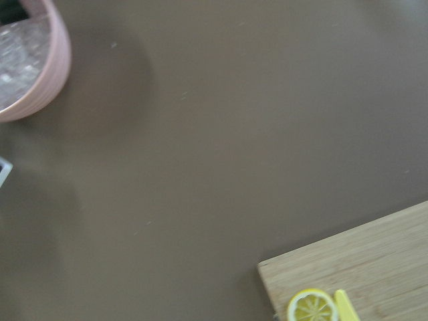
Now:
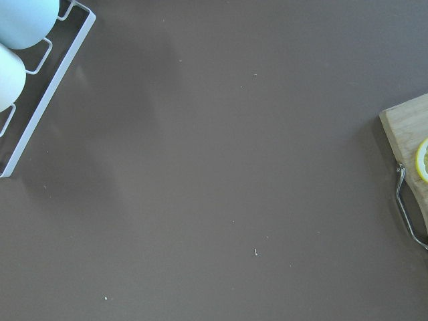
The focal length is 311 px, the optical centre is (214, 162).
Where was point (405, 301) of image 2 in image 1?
out of view
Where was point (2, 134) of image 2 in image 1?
out of view
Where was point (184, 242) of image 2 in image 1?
out of view
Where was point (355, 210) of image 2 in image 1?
out of view
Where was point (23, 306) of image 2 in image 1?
out of view
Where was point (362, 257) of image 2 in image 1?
out of view
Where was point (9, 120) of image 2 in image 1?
out of view
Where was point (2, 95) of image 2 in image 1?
out of view
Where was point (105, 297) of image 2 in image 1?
out of view
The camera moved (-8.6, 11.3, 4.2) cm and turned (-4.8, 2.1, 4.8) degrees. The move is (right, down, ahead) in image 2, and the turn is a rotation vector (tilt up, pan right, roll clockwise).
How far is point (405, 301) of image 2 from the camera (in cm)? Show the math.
Match in image 1: out of view, so can't triangulate
Estimated depth ≈ 35.2 cm
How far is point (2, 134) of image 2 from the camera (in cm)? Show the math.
Match in image 1: out of view, so can't triangulate
Estimated depth ≈ 37.4 cm
